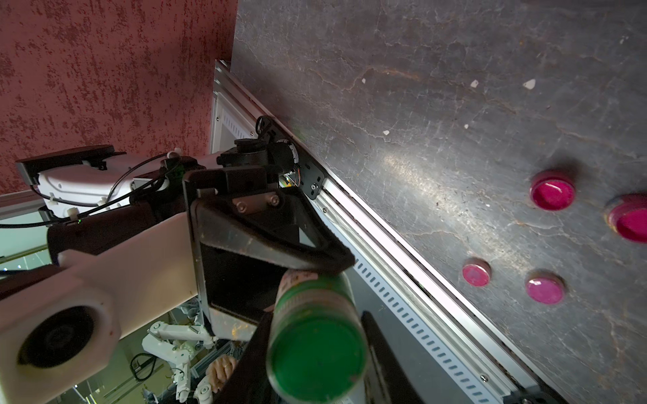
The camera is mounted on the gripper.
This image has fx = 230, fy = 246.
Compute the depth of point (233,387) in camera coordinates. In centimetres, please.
6.2
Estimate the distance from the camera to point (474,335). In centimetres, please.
34.1
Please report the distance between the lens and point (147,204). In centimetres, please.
18.5
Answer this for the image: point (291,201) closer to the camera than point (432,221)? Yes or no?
Yes.
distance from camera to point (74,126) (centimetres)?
45.8
